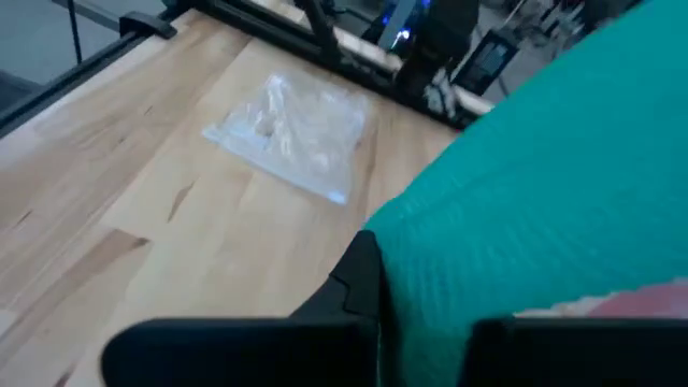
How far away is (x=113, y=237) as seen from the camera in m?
0.253

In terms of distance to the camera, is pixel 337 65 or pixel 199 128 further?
pixel 337 65

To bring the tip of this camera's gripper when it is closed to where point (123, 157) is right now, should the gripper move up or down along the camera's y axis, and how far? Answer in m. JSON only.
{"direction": "up", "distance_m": 0.048}

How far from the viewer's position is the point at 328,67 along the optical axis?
0.554m

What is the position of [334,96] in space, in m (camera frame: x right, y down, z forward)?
(-0.011, -0.141, 0.513)

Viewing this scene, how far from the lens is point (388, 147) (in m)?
0.483

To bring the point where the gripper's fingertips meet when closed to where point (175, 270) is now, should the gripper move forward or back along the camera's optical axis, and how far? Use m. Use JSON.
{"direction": "forward", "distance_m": 0.147}

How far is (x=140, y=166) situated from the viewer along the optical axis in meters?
0.301

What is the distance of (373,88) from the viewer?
569 millimetres

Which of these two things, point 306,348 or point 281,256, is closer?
point 306,348

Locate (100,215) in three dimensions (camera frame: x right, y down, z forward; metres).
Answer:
(-0.183, 0.018, 0.259)

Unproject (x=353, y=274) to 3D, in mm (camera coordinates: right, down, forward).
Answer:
(2, 18, 74)

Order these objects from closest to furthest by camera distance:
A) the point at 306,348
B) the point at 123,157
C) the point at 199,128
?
the point at 306,348 < the point at 123,157 < the point at 199,128

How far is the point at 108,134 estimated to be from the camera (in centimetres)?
30.8

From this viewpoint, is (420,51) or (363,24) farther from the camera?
(363,24)

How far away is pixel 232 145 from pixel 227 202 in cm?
7.7

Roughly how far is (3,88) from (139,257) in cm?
21.8

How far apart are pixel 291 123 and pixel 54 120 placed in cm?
23.0

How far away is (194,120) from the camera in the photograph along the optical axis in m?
0.363

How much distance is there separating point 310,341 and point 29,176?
1.054 ft

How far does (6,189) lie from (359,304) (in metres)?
0.304

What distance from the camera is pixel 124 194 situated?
0.912ft

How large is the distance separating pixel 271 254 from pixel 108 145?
172 mm

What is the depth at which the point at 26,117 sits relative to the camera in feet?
0.937

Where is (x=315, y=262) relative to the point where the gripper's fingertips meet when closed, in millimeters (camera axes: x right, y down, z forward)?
(-35, 46, 202)

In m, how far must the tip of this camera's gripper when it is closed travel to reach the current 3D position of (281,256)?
0.206

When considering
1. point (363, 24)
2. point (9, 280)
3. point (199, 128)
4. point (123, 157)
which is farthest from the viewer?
point (363, 24)
